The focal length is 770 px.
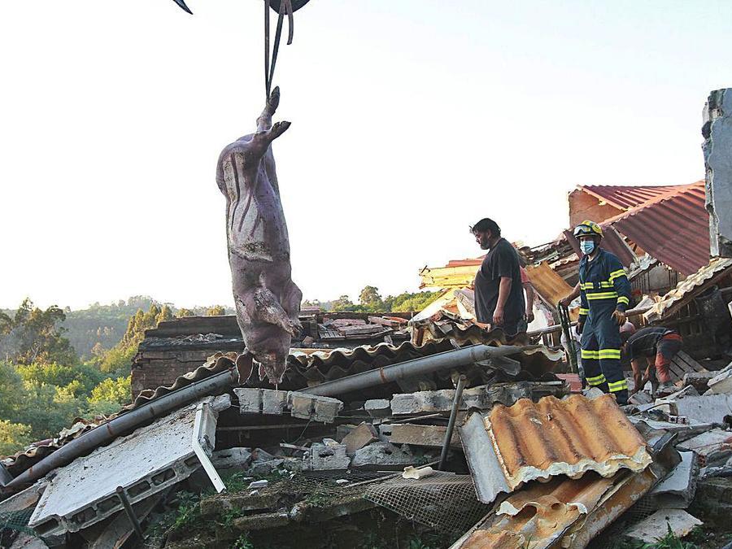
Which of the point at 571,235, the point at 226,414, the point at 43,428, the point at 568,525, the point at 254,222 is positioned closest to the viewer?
the point at 568,525

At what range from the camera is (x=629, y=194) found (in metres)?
17.5

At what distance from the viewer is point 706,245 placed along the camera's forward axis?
548 inches

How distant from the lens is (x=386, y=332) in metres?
12.6

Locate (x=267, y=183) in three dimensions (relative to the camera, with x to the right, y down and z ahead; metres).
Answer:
(-0.69, -0.64, 5.40)

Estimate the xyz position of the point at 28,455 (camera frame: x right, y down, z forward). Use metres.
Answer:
(-3.26, 1.75, 7.33)

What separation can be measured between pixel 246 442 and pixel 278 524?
2.22 metres

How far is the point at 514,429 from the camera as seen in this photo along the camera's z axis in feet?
18.2

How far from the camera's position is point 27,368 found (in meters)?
41.6

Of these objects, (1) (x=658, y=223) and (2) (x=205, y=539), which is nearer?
(2) (x=205, y=539)

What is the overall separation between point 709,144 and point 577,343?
2.85m

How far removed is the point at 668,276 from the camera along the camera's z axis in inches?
540

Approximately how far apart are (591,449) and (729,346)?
818 cm

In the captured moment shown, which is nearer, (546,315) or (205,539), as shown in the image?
(205,539)

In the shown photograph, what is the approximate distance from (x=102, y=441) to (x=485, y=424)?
11.8ft

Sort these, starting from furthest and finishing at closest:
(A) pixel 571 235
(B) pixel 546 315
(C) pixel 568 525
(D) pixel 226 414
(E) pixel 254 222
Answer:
(B) pixel 546 315, (A) pixel 571 235, (D) pixel 226 414, (E) pixel 254 222, (C) pixel 568 525

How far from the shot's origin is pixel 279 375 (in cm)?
574

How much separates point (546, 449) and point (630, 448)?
53 cm

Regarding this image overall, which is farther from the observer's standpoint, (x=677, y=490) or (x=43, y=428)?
(x=43, y=428)

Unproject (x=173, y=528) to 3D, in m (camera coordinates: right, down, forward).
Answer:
(-1.30, 1.71, 5.17)

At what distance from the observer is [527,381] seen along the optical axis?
6.70m

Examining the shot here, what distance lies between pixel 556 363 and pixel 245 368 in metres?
2.69

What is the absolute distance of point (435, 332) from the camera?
23.3 feet
